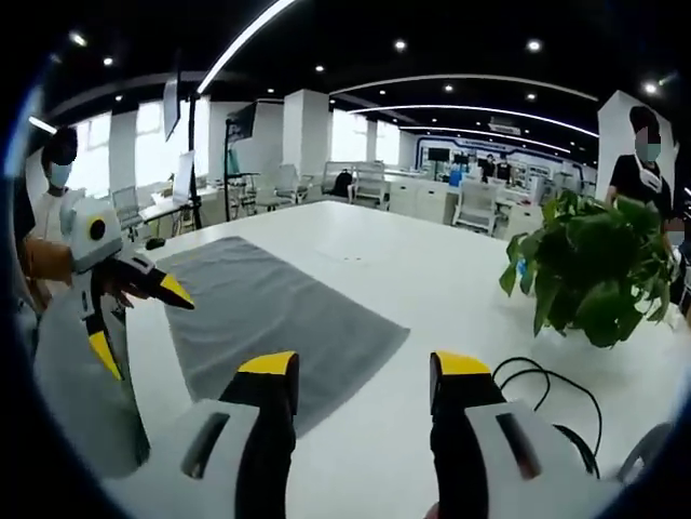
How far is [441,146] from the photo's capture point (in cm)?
600.1

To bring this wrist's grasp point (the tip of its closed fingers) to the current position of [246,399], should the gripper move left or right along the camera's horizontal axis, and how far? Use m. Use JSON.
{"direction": "left", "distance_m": 0.048}

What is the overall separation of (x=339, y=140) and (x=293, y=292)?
5.930 meters

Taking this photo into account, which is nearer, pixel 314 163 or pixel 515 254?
pixel 515 254

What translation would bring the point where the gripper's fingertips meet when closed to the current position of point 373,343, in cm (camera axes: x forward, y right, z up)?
(21.7, 1.4, -9.2)

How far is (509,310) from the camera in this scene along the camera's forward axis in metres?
0.412

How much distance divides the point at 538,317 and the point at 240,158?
5390 millimetres

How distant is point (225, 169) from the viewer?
6.052ft

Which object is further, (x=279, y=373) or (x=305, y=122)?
(x=305, y=122)

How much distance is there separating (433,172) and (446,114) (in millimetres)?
1870

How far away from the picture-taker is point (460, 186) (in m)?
2.487

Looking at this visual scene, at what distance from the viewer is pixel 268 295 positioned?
17.80 inches

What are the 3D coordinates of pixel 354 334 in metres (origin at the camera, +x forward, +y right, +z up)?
(0.364, -0.004, -0.139)

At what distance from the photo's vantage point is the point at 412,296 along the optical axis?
47.2cm

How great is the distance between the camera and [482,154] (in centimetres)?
558.0

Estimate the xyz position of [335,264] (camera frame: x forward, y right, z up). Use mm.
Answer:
(603, -58, -34)

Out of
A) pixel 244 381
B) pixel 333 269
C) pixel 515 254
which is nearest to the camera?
pixel 244 381

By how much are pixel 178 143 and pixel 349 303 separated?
197.20 inches

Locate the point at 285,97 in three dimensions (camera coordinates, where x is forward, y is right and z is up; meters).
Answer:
(4.137, -1.626, 3.487)

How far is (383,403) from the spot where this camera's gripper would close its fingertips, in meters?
0.180

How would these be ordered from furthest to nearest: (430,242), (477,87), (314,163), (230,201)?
(314,163)
(477,87)
(230,201)
(430,242)

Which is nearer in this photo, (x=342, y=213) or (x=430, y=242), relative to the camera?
(x=430, y=242)

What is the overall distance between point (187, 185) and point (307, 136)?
402.2cm

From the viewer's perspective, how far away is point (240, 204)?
7.904 ft

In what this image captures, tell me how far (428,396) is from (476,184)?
2695 millimetres

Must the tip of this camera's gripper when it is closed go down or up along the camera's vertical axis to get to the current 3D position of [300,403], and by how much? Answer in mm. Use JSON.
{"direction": "down", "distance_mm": 137}

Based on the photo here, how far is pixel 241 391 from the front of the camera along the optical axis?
0.202 ft
